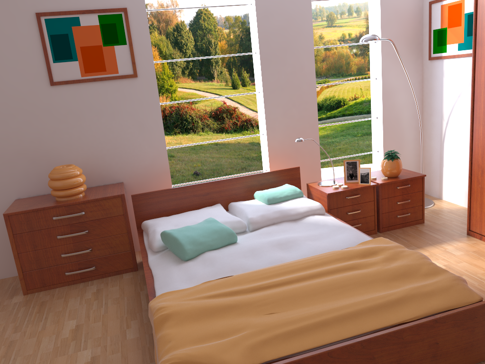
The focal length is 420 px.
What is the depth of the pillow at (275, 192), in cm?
336.1
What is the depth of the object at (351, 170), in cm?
343.1
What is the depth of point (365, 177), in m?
3.337
